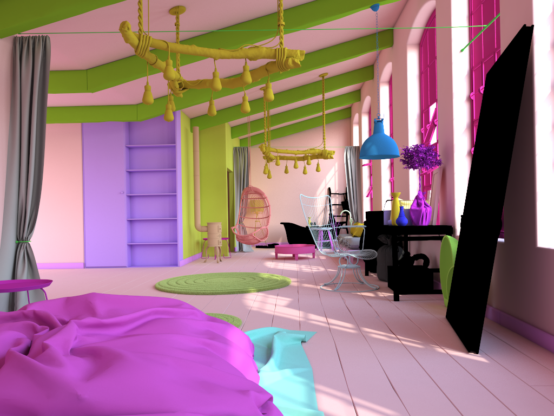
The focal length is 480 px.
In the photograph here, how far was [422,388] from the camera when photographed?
2650 millimetres

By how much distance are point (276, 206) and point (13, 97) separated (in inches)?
403

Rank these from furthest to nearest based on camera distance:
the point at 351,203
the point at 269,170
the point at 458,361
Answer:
the point at 351,203 > the point at 269,170 > the point at 458,361

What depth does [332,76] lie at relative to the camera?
10.3 metres

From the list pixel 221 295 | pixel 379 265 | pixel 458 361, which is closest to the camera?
pixel 458 361

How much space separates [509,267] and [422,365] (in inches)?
56.3

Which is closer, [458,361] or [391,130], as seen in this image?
[458,361]

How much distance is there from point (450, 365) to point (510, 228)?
57.3 inches

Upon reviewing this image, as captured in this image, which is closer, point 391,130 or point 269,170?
point 391,130

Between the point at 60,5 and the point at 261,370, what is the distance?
367 centimetres

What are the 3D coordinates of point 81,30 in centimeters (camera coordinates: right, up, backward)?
(-215, 202, -530)

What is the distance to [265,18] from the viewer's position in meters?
6.27

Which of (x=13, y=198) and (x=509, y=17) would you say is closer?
(x=509, y=17)

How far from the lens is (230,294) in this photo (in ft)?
19.3

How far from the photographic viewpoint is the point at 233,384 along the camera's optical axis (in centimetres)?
214

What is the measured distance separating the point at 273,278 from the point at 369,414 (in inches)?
182

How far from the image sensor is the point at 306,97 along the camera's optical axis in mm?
10300

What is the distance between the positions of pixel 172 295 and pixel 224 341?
338 centimetres

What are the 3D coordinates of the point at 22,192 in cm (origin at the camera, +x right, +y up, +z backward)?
(-243, 20, -460)

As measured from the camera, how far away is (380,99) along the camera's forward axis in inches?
379

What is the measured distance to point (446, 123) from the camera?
547cm

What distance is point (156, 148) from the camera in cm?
941

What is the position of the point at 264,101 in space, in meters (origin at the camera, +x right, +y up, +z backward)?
(-0.26, 2.24, -9.63)
